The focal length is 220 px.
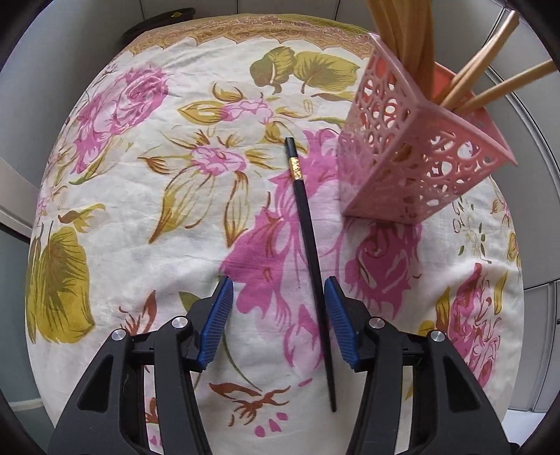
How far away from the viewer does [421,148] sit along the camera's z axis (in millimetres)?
72

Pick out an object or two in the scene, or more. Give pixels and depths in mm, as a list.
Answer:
- flowered cloth (139,209): 134 mm
- black chopstick (307,224): 139 mm
- pink lattice holder (420,154): 76 mm

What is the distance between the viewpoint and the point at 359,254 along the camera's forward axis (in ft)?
0.449

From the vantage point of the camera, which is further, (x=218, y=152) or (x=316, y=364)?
(x=218, y=152)

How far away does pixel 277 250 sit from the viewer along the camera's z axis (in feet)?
0.438

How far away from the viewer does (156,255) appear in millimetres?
125

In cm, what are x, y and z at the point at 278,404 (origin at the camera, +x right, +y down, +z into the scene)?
(-0.1, 10.7, 10.0)

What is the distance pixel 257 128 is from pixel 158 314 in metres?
0.157

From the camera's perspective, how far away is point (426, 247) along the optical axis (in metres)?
0.143

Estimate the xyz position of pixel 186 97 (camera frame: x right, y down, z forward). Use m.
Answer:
(-0.094, -0.131, 0.173)

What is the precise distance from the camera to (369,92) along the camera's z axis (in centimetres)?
9.7

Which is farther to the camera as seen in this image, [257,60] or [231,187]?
[257,60]

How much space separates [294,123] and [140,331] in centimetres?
19.8

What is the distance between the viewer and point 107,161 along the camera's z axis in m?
0.144

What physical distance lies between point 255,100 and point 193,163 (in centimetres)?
8.7

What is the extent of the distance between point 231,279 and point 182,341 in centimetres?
5.5

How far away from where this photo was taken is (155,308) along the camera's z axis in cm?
11.3

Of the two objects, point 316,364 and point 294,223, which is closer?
point 316,364
